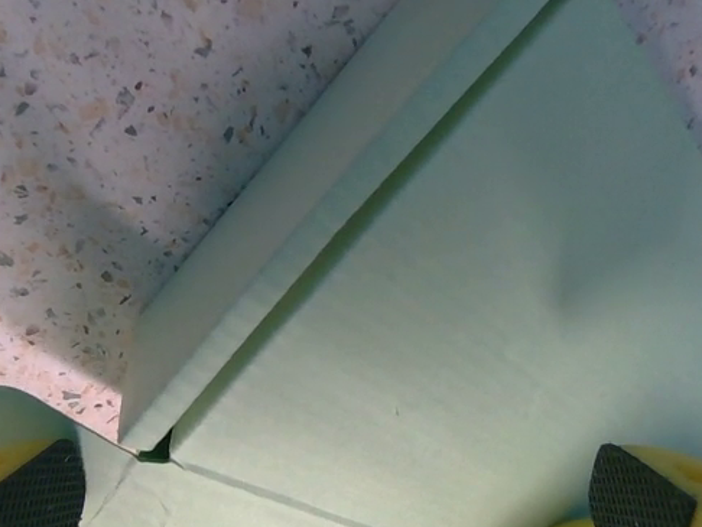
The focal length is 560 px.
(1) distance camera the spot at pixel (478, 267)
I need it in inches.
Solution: about 4.0 in
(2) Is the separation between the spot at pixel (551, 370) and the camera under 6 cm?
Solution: no
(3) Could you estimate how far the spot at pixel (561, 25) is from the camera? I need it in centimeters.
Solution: about 8.5 cm
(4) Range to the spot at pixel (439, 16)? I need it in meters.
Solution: about 0.094 m
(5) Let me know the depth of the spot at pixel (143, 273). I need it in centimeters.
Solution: about 12.2 cm
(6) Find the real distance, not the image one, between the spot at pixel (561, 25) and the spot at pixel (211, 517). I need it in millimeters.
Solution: about 105 mm
